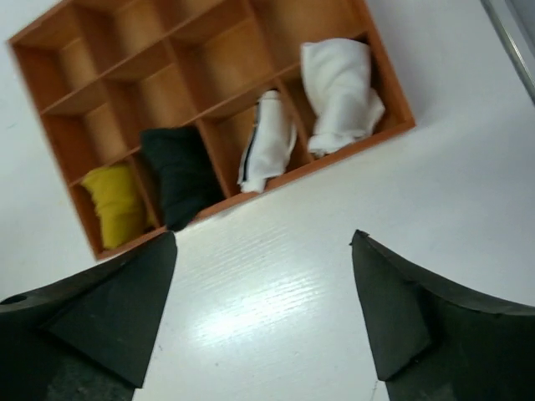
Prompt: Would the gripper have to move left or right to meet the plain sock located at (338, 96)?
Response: Should be right.

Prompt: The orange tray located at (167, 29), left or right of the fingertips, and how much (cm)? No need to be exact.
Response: Close to 10 centimeters left.

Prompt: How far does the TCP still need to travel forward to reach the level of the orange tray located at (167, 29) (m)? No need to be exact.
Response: Roughly 0.25 meters.

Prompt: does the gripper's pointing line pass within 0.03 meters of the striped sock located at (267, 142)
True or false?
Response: False.

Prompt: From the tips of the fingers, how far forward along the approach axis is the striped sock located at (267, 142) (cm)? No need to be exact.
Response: Looks like 14 centimeters.

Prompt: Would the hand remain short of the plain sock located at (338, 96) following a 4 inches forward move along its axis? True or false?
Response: True.

